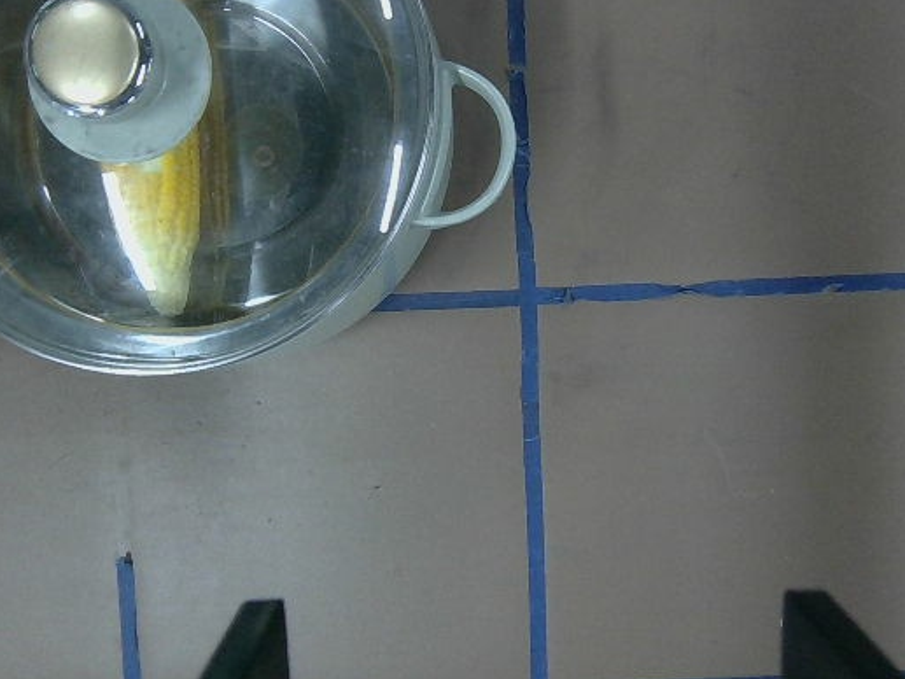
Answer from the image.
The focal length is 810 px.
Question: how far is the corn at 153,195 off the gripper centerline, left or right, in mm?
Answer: It comes to 161 mm left.

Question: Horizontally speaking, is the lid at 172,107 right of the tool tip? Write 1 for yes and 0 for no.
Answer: 0

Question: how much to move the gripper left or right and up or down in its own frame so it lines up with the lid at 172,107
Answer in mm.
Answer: Shift 121 mm left and 119 mm up.

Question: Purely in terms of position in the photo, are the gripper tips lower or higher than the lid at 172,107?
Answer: The gripper tips are lower in the photo.

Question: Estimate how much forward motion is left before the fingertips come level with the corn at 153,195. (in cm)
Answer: Estimated 23.2 cm.

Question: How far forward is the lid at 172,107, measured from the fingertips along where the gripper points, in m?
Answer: 0.151 m more.

